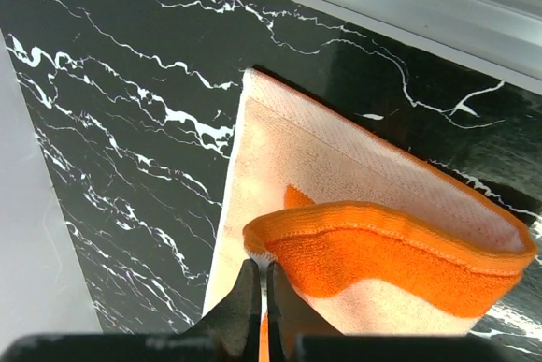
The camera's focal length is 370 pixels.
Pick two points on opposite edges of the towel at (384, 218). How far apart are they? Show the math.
Actual size ≈ 18.7 cm
Endpoints: (225, 191), (535, 245)
Size in the image = √((535 − 225)² + (245 − 191)²) = 315 px
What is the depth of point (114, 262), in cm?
50.0
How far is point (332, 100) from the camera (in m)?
0.190
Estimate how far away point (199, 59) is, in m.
0.225
